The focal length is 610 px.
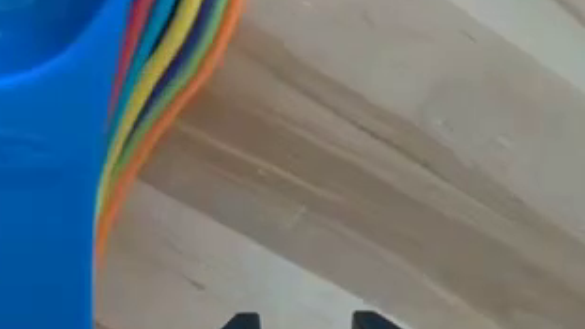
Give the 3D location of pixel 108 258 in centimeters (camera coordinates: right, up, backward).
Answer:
(-5.5, -2.8, -17.6)

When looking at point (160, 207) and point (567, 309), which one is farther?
point (567, 309)

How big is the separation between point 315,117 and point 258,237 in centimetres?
3.9

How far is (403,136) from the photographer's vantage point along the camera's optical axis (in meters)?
0.186

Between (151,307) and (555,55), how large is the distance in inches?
5.64

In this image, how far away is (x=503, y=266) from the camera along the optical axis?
7.73 inches

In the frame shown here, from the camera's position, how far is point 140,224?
0.580ft

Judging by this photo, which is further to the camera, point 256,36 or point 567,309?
point 567,309

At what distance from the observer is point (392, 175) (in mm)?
187

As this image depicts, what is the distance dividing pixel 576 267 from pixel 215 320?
0.387 feet

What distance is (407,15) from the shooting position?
183 mm

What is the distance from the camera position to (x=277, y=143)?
18.1cm

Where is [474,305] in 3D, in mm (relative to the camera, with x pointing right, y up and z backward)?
(59, -46, -196)

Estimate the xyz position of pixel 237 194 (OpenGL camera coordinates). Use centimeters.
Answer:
(-1.6, -0.9, -18.0)

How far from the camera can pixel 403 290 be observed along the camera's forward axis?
192 mm

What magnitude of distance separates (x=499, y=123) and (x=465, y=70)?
0.019 meters

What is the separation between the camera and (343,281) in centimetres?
18.8

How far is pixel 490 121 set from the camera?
19.0 cm

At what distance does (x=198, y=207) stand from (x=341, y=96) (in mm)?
53

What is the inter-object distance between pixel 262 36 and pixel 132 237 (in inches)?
2.72
